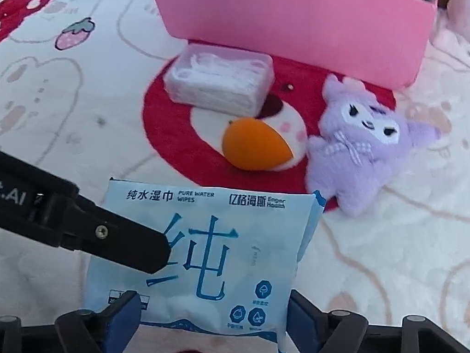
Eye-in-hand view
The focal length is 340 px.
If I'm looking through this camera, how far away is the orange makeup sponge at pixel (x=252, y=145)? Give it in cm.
~25 centimetres.
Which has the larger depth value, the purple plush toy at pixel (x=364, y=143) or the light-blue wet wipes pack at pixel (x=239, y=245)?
The purple plush toy.
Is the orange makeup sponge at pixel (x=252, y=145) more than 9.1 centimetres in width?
No.
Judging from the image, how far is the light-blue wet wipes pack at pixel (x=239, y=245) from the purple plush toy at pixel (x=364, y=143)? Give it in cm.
~15 centimetres.
